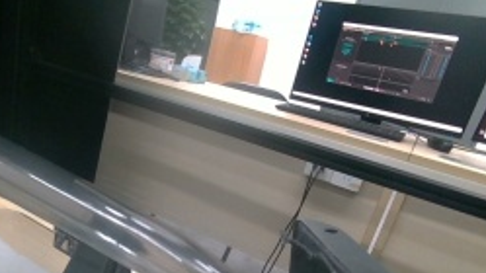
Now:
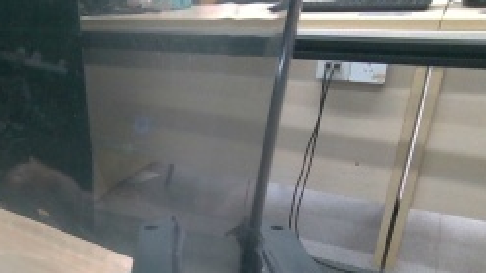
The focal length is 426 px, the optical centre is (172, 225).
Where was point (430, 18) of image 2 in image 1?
[402, 150]
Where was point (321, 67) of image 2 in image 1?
[308, 166]
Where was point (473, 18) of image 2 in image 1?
[435, 160]
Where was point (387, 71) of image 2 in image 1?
[362, 183]
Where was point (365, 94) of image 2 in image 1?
[340, 197]
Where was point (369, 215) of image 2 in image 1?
out of view
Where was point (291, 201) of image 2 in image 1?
out of view
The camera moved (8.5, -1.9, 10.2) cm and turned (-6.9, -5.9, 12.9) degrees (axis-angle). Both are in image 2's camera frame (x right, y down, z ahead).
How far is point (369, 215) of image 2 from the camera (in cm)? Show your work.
In image 1: out of view, so can't triangulate
Depth ≈ 151.0 cm
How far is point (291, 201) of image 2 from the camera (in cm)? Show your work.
In image 1: out of view, so can't triangulate
Depth ≈ 159.0 cm
